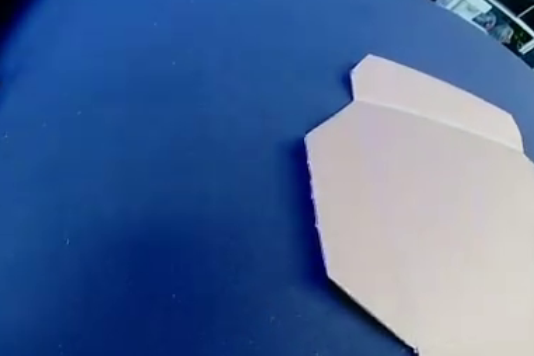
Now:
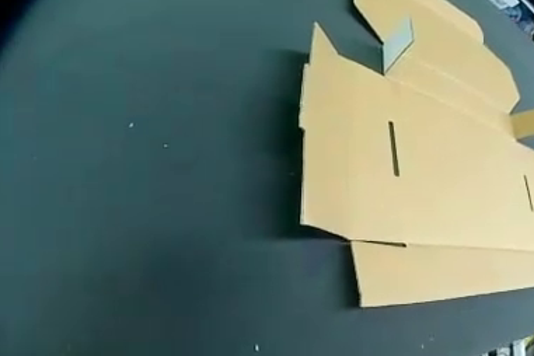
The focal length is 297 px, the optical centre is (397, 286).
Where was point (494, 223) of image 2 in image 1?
out of view
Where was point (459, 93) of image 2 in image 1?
[523, 340]
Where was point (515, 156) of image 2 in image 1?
out of view
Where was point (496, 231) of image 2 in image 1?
out of view
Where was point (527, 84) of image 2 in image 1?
out of view
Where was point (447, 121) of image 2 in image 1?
out of view
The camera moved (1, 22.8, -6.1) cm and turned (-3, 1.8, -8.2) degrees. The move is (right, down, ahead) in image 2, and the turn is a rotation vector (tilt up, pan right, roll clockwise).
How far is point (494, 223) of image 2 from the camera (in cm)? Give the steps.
Match in image 1: out of view, so can't triangulate
Depth ≈ 24.8 cm
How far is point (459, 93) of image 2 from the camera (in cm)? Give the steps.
Match in image 1: (523, 340)
Lens distortion: too large to triangulate
Depth ≈ 24.3 cm
